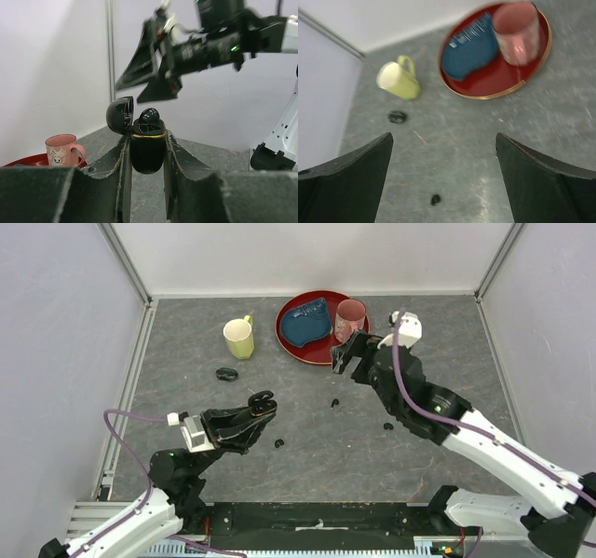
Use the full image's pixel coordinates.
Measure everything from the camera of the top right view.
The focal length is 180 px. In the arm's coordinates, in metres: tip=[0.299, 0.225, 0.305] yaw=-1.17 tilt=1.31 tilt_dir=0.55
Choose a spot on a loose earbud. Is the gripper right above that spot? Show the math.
Loose earbud: at (435, 199)
Going straight down, the gripper lands at: (511, 168)
Gap right in the image ≈ -0.184 m
Gap up in the image ≈ -0.065 m
Image right, in the arm's axes = (cos(yaw), sin(yaw)) = (cos(-1.17), sin(-1.17)) = (0.390, -0.921)
Image up, in the arm's axes = (-sin(yaw), cos(yaw)) = (0.921, 0.390)
Move = gap right · image right + gap up · image up = -0.184 · (0.390, -0.921) + (-0.065) · (0.921, 0.390) = (-0.132, 0.144) m
New position = tip + move = (0.299, 0.225) + (-0.132, 0.144) = (0.167, 0.369) m
Length of the move = √((-0.132)² + 0.144²) = 0.195 m
Lined up (within 0.02 m)? 0.195 ≥ 0.02, so no
